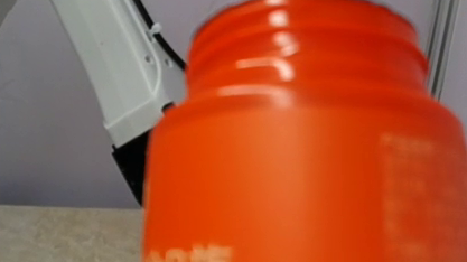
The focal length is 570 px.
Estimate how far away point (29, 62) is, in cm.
73.8
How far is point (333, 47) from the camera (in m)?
0.08
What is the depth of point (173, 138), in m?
0.08
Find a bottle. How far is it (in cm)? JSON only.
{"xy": [309, 199], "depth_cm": 6.4}
